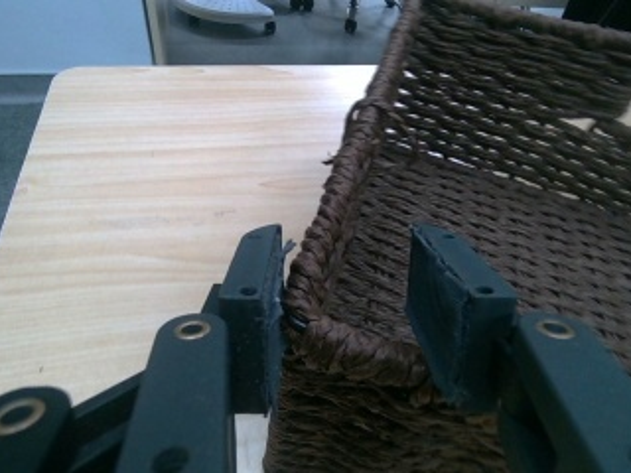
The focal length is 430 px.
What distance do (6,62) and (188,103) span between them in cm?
132.0

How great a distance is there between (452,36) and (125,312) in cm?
26.4

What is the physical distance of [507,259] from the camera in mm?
266

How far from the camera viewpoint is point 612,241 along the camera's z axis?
0.290 meters

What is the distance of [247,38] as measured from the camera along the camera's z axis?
1.806 m

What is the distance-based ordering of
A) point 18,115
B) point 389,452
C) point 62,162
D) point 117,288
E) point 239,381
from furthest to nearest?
point 18,115
point 62,162
point 117,288
point 389,452
point 239,381

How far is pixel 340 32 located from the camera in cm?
196.1

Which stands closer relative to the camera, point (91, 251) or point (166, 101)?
point (91, 251)

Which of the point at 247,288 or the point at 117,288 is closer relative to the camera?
the point at 247,288

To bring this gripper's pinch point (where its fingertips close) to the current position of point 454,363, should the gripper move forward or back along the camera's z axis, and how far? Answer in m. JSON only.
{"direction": "back", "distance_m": 0.037}

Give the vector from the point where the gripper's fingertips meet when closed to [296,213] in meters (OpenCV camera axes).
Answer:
(-0.019, -0.023, 0.177)

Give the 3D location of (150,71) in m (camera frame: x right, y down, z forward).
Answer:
(-0.155, -0.155, 0.398)

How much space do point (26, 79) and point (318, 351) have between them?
1719 millimetres

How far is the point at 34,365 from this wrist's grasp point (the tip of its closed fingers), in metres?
0.173

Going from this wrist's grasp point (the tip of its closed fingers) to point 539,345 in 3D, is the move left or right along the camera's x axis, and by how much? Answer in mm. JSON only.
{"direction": "right", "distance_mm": 27}

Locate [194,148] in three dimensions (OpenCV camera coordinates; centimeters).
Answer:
(-9.3, -6.7, 32.6)

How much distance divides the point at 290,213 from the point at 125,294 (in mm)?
116

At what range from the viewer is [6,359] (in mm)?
199

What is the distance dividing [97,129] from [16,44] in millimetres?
1279

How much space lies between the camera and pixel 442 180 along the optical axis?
0.975ft

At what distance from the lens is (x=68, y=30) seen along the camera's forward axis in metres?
1.254

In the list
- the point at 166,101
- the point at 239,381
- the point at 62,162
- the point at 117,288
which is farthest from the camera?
the point at 166,101

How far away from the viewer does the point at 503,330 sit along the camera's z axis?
74mm

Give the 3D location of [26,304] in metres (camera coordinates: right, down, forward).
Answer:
(-0.153, 0.036, 0.220)

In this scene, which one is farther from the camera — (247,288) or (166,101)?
(166,101)

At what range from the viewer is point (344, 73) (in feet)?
1.445

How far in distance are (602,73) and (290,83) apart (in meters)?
0.253
